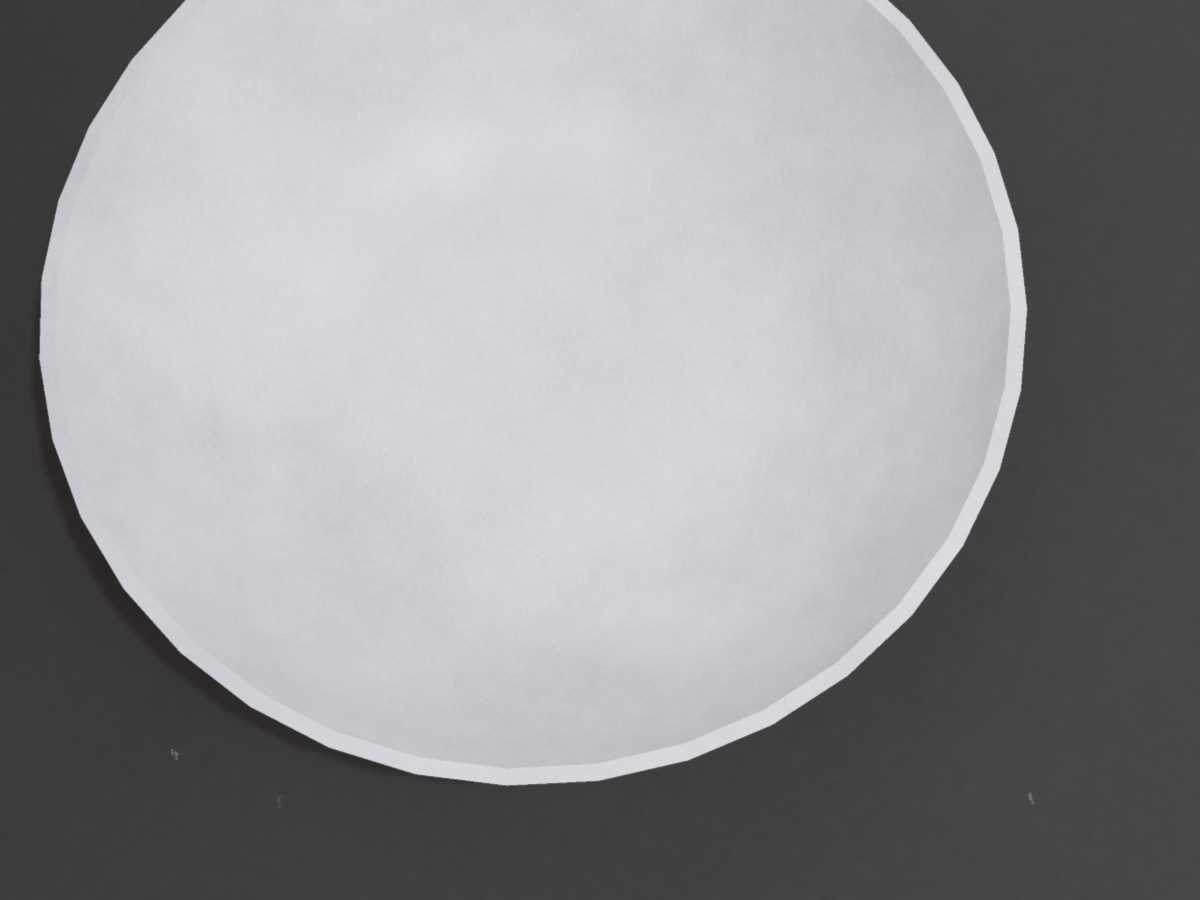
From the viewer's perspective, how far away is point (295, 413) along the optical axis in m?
0.47

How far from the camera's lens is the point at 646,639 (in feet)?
1.46

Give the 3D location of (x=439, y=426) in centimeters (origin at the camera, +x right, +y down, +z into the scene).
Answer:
(-3.3, -0.5, 46.7)

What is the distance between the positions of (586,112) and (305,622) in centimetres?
12.6

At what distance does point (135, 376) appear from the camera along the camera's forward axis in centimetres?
44.7

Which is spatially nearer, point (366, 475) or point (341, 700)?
point (341, 700)

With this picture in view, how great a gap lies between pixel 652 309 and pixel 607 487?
40mm

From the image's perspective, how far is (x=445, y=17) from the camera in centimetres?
47.6

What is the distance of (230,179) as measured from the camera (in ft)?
1.53

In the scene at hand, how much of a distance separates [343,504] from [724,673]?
8.8 cm

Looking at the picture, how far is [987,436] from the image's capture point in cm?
42.3

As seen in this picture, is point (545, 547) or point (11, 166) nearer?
point (545, 547)

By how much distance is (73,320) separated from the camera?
1.429 ft

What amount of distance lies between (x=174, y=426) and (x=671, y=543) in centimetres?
10.1

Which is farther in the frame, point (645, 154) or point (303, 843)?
point (645, 154)

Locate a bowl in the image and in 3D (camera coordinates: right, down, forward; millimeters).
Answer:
[532, 362], at (-14, -18, 471)

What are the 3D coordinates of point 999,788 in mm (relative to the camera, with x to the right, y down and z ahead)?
(78, 66, 447)

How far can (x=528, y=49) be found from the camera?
48.0 centimetres
